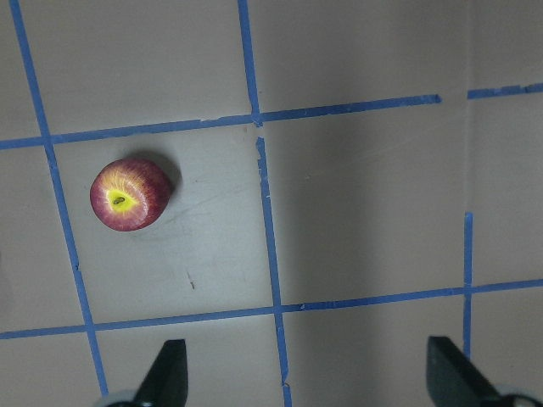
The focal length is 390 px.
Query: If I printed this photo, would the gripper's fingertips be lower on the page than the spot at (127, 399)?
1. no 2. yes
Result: 1. no
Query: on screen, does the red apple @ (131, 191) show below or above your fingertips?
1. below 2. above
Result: 2. above
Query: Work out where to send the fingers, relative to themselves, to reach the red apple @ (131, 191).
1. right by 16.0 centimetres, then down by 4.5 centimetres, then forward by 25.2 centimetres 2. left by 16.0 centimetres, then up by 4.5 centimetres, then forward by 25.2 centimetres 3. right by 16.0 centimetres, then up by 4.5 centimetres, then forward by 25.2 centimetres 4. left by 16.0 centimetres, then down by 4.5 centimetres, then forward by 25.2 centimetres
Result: 2. left by 16.0 centimetres, then up by 4.5 centimetres, then forward by 25.2 centimetres
